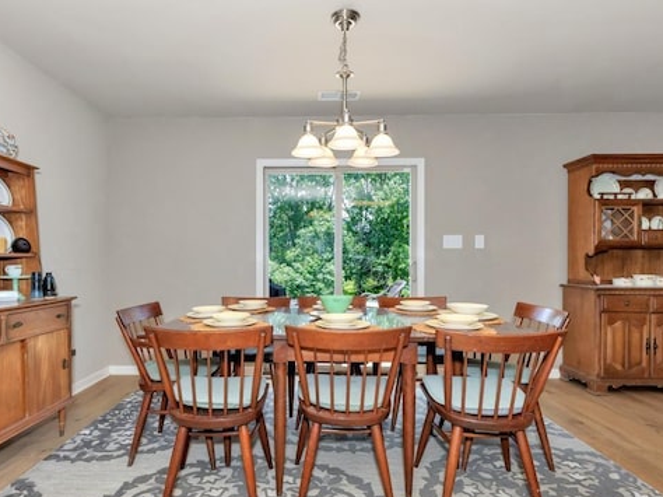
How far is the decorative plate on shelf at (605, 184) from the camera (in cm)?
411.7
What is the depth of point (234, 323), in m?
2.17
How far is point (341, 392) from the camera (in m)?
2.05
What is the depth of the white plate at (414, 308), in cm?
277.6
